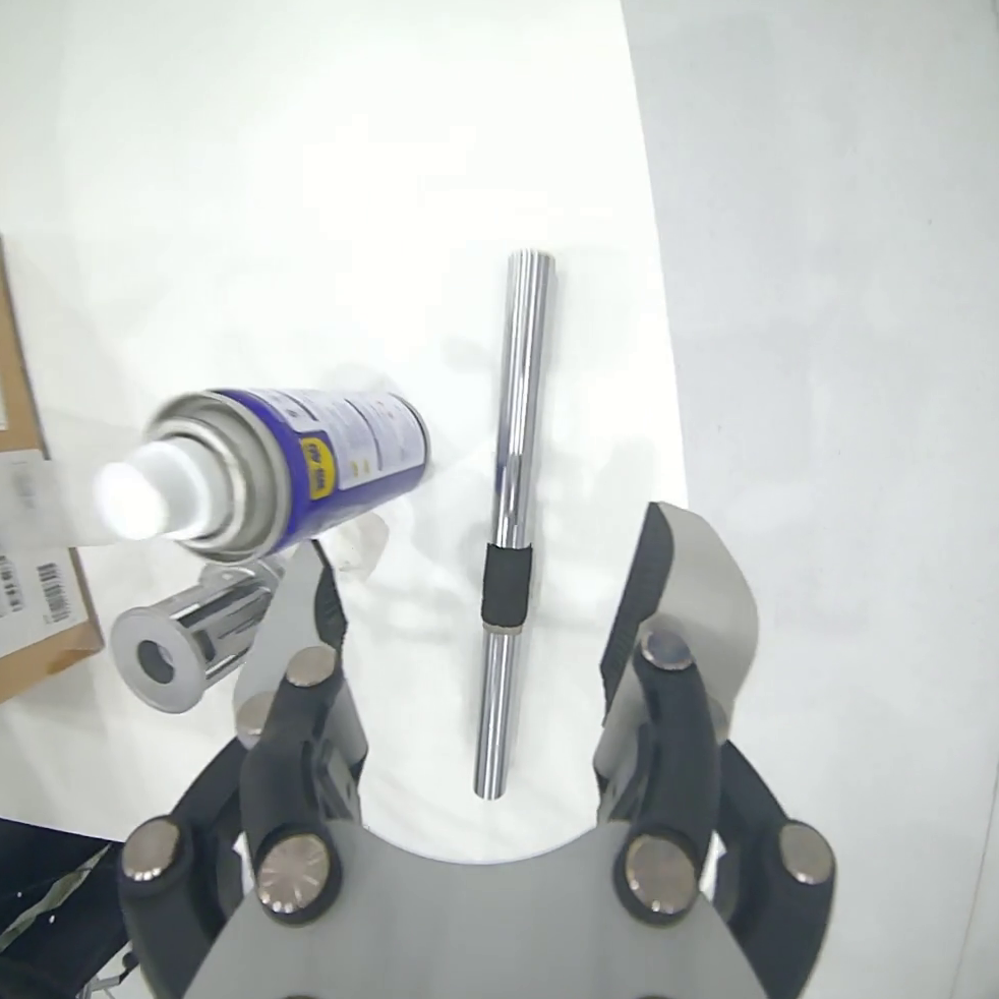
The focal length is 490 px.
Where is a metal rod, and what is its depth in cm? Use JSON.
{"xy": [517, 427], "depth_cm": 17.8}
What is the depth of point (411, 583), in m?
0.22
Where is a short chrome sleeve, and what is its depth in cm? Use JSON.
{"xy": [173, 637], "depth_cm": 18.5}
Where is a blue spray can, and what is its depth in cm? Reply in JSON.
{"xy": [324, 460], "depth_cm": 13.2}
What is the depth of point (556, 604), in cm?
20.8
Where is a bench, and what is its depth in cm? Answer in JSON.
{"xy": [270, 181], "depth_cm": 18.8}
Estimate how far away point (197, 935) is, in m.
0.06
